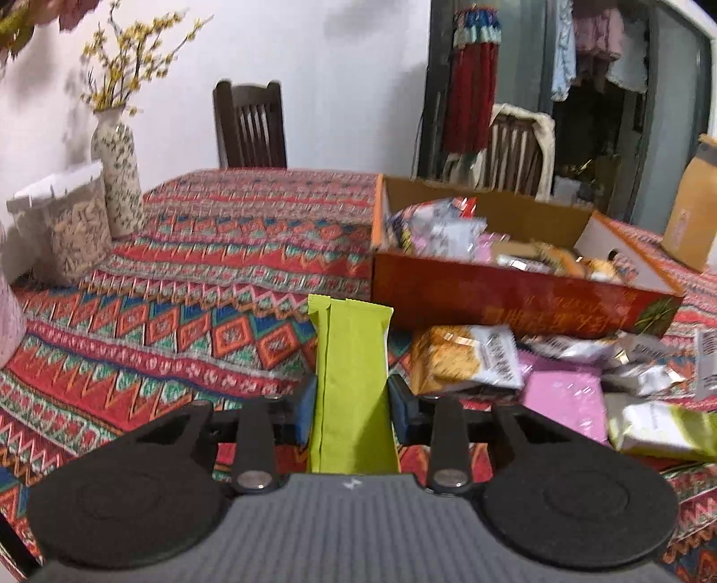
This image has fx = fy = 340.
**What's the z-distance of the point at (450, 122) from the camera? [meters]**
Roughly 1.383 m from the viewpoint.

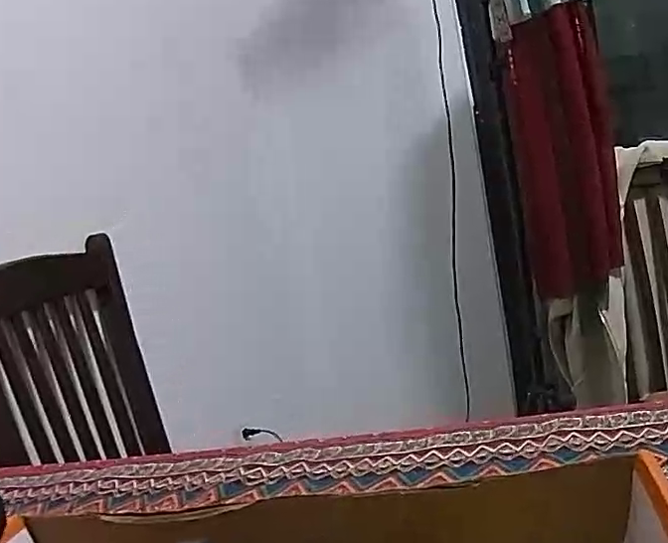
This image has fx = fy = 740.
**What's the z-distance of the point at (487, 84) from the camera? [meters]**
Roughly 1.611 m from the viewpoint.

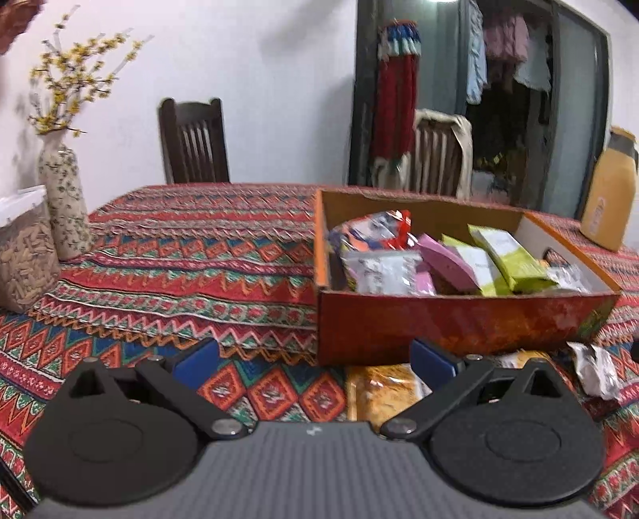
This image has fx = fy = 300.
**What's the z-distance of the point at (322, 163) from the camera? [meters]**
Roughly 1.853 m from the viewpoint.

